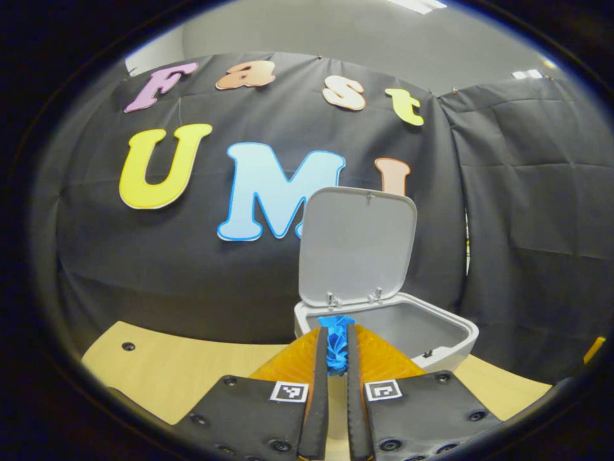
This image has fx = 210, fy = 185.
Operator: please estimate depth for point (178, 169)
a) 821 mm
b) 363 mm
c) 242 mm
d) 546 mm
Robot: d) 546 mm
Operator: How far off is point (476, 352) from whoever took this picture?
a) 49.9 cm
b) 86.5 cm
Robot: a) 49.9 cm
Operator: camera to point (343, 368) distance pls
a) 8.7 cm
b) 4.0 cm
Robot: a) 8.7 cm
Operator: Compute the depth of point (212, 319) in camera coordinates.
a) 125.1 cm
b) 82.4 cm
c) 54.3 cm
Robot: c) 54.3 cm
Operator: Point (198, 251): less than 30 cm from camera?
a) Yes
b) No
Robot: b) No
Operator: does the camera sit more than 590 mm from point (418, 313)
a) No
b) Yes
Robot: a) No
